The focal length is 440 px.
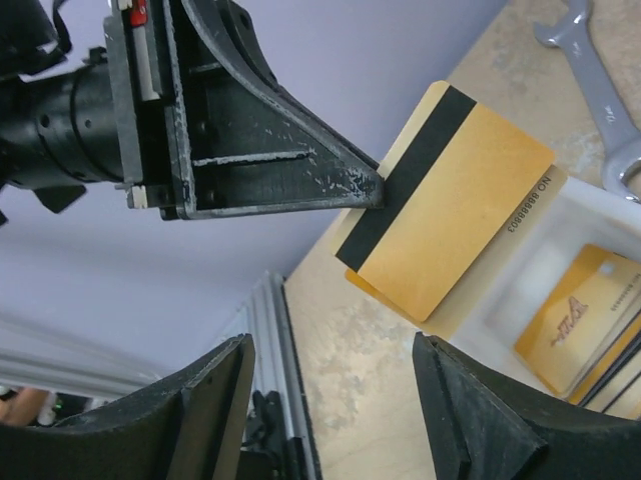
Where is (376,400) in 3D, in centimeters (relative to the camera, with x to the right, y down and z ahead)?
(5.1, 14.6, 39.0)

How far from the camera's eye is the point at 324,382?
46.3 centimetres

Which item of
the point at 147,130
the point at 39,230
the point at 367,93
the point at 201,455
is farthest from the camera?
the point at 39,230

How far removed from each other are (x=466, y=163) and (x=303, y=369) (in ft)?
1.280

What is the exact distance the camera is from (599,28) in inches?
13.33

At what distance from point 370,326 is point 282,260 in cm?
24.8

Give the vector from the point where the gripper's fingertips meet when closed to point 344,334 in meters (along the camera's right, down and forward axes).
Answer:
(0.021, 0.073, 0.317)

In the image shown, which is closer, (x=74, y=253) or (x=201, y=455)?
(x=201, y=455)

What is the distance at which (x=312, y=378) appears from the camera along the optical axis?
1.583ft

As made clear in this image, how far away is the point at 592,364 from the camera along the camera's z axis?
0.768 ft

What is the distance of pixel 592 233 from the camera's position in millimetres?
281

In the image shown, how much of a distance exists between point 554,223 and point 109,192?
48.8cm

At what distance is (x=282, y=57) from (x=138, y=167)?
0.335 metres

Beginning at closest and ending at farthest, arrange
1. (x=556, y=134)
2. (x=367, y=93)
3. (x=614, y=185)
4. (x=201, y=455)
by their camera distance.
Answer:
(x=201, y=455) < (x=614, y=185) < (x=556, y=134) < (x=367, y=93)

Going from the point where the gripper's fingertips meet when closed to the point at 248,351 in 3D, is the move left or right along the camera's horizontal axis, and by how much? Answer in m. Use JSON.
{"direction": "left", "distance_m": 0.026}

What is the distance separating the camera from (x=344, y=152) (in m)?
0.178

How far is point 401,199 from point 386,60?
361mm

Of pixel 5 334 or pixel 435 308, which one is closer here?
pixel 435 308

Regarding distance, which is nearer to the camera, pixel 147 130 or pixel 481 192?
pixel 481 192

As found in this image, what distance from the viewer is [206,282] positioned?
65.9cm

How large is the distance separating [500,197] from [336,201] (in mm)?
64

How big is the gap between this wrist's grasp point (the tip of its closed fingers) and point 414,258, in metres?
0.050

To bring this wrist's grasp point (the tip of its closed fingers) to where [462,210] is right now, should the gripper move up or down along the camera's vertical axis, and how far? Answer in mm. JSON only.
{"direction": "up", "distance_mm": 40}

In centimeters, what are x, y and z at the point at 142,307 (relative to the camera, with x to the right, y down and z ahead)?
(-26.9, 10.3, 67.0)

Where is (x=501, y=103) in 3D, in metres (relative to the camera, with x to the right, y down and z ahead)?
(0.169, -0.127, 0.398)

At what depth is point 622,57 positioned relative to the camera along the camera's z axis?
0.312 m

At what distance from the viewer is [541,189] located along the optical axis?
160 mm
